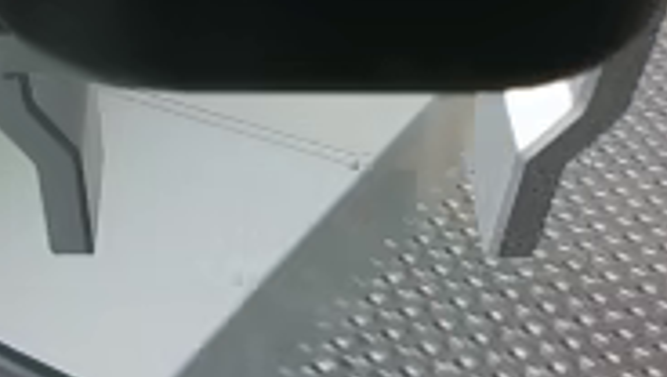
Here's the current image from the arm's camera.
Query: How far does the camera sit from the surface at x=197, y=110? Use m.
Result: 1.998 m
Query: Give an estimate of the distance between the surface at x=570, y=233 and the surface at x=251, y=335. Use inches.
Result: 7.9 in
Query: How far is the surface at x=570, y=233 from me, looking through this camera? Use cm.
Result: 65.7 cm
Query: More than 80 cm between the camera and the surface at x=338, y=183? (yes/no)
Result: yes
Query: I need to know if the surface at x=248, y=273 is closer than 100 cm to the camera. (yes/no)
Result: no
